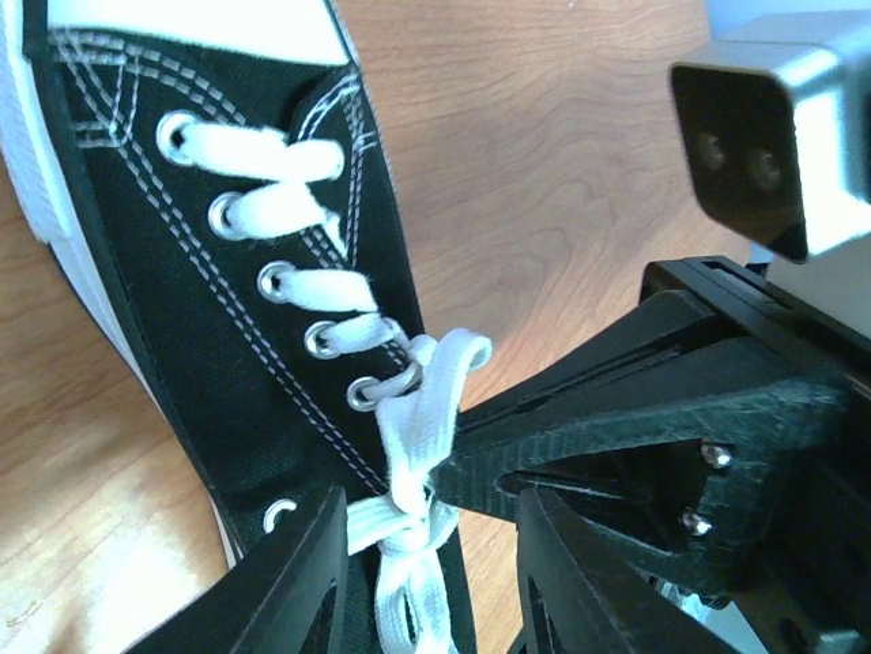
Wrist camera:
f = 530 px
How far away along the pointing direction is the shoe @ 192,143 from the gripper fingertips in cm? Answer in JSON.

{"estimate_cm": 3.4}

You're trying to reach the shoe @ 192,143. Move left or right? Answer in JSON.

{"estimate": "left"}

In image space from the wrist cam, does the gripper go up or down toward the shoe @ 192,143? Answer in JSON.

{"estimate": "up"}

